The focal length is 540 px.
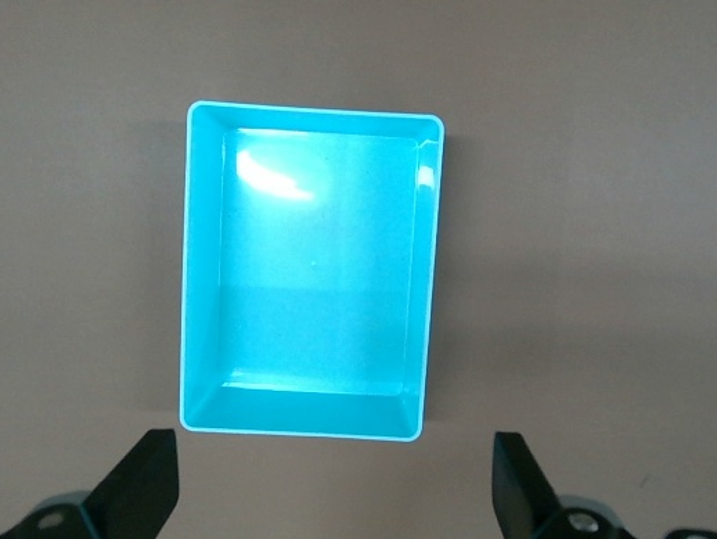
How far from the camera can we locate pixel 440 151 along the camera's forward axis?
1.668ft

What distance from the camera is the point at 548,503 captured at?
0.115 m

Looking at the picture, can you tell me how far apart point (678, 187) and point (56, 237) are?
0.721 metres

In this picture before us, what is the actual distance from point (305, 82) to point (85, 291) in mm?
347

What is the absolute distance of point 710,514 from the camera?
2.179 feet

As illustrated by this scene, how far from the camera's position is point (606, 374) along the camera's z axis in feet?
2.100

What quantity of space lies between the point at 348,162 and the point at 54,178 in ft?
1.086

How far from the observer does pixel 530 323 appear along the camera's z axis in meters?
0.631

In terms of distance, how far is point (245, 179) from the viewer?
0.607 metres

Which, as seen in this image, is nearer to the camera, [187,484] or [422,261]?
[422,261]

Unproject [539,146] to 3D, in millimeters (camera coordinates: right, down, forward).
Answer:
(207, -141, 606)

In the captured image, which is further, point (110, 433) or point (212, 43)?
point (110, 433)

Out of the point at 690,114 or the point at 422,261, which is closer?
the point at 422,261

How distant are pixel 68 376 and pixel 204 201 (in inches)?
10.94

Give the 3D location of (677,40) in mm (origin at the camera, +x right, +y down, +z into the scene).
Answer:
(363, -260, 593)

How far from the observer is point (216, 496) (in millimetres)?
653

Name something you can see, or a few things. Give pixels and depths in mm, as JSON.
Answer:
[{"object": "blue container", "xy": [314, 276], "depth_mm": 622}]

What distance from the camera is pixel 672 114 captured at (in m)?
0.603
